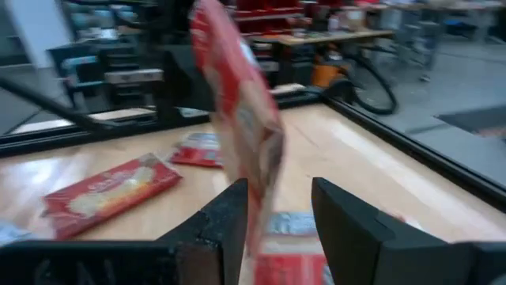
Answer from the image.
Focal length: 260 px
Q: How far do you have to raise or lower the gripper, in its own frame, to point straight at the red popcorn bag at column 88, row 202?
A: Down 12.4 cm
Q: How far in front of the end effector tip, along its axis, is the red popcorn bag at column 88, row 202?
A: 17.6 cm
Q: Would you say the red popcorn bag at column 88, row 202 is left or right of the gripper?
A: Left
